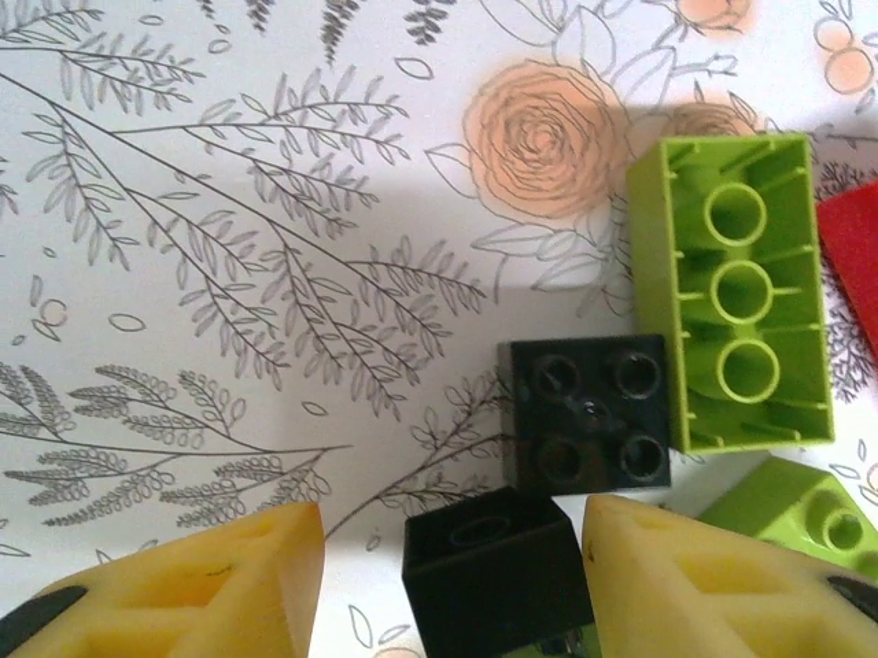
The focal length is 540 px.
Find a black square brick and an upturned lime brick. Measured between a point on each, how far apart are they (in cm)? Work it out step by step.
Black square brick: pixel (587, 411), depth ≈ 10.7 cm
Upturned lime brick: pixel (734, 329), depth ≈ 11.2 cm
Offset across the image ≈ 3.6 cm
Depth offset = 11.2 - 10.7 = 0.5 cm
Distance = √(offset across the image² + depth offset²) = √(3.6² + 0.5²) = 3.6 cm
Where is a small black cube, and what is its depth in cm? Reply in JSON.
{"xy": [494, 573], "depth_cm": 9.4}
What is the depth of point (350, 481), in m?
0.123
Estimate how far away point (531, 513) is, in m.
0.102
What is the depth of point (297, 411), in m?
0.124
